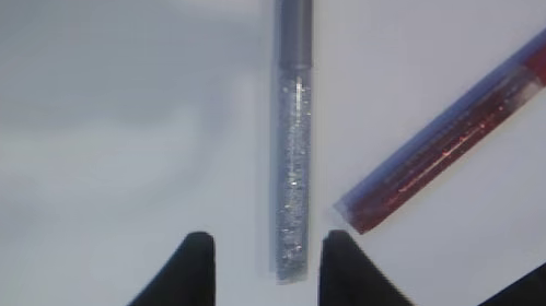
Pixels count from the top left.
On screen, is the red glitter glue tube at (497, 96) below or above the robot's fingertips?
above

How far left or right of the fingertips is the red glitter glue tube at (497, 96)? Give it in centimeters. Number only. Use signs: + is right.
9.4

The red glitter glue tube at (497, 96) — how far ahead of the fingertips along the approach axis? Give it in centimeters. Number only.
10.9

